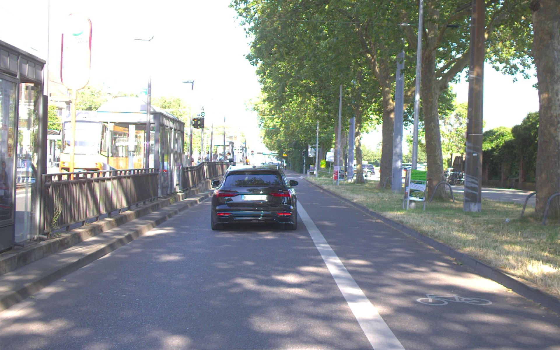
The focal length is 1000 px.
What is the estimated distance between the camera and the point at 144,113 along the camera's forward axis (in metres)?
29.2

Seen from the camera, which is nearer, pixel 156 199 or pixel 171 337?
pixel 171 337

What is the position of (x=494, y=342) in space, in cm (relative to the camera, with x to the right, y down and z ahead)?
(183, 143, 842)

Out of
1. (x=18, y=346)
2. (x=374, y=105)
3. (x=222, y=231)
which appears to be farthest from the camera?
(x=374, y=105)

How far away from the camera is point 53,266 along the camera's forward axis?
1296 cm

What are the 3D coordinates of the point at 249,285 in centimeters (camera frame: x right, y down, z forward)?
(-34, 137, 1206)

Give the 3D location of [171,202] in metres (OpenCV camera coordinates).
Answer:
(-3.13, 0.91, 29.34)

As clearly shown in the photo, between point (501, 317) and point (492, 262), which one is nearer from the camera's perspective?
point (501, 317)

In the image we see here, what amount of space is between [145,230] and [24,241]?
23.3 feet

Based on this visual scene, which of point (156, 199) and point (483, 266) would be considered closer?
point (483, 266)

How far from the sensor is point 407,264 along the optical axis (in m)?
14.7

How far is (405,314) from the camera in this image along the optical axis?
9.93 meters

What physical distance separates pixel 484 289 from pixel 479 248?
372 centimetres

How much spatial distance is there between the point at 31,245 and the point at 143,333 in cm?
467

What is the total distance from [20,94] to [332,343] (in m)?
6.17

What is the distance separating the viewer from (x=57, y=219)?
14878 millimetres

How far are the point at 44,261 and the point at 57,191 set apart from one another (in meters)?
1.57

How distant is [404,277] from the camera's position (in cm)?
1305

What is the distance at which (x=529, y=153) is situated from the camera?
59.5 m

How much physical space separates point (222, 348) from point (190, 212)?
20555 mm

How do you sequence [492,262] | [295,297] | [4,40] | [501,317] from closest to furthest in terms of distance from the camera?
[501,317], [295,297], [4,40], [492,262]

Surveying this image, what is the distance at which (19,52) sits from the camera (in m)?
12.4

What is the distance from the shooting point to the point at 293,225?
20.5 metres
